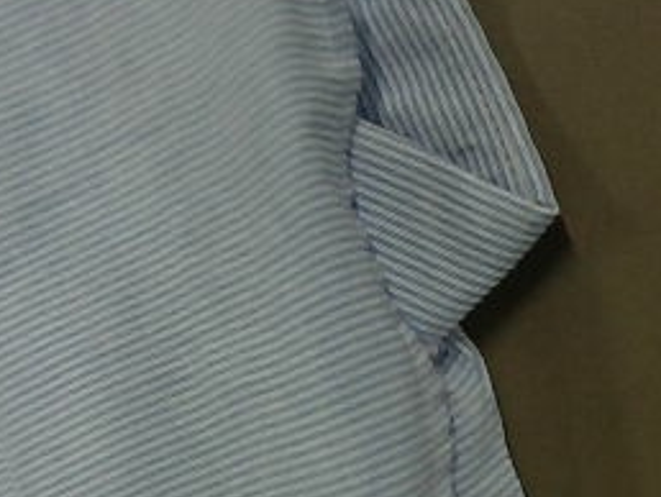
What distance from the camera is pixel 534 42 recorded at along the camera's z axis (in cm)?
26.9

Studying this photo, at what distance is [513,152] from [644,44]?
0.120 feet

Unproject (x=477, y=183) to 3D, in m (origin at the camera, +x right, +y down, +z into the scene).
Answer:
(0.032, -0.014, 0.259)

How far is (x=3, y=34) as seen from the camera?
311 millimetres

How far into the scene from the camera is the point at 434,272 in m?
0.262

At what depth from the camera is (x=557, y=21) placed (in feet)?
0.876

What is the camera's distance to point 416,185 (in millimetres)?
264

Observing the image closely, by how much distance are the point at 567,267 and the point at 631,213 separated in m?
0.019

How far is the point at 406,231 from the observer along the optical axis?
264mm

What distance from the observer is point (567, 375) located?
26.1cm

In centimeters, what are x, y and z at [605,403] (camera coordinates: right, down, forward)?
(6.1, 3.4, 25.7)

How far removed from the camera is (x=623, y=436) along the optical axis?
0.835 ft

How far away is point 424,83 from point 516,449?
8.6 centimetres

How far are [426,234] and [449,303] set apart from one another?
16 millimetres

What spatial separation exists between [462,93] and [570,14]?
0.030m

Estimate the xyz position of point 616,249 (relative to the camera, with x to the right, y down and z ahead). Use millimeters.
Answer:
(63, 0, 258)

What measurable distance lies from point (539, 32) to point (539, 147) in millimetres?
26

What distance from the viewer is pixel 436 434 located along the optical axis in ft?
0.850
